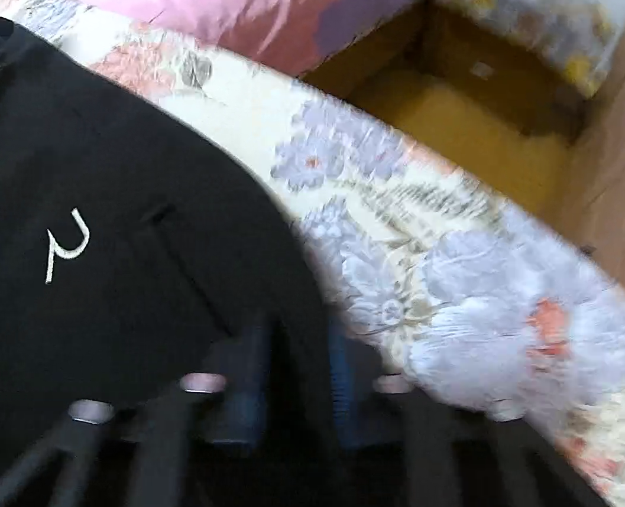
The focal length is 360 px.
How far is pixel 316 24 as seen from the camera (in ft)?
1.957

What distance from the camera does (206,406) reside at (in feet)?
0.244

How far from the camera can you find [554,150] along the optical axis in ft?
3.181

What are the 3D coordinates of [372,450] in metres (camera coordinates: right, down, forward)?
(0.013, 0.041, 0.068)

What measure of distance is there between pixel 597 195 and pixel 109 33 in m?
0.801

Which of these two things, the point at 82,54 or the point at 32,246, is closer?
the point at 32,246

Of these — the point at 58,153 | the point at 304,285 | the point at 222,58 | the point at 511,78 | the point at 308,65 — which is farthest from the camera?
the point at 511,78

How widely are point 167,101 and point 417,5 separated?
3.077ft

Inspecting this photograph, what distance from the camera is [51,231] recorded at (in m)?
0.146

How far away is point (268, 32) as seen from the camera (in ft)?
1.729

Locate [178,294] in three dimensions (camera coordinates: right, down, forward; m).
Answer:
(-0.052, 0.017, 0.135)

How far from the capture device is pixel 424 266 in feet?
0.496

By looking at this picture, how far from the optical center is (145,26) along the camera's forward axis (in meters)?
0.245

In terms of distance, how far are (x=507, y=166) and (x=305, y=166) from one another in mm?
991

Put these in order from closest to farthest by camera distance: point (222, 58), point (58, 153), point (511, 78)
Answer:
point (58, 153), point (222, 58), point (511, 78)

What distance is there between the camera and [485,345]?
0.450 feet

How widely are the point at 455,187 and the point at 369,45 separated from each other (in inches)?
31.15

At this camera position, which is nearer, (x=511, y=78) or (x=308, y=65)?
(x=308, y=65)

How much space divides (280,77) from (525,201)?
0.929 metres

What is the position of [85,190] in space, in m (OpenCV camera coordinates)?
(-0.113, -0.030, 0.155)

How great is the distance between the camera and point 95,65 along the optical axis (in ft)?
0.743

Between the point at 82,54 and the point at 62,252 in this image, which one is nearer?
the point at 62,252

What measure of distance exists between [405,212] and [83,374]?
156 millimetres
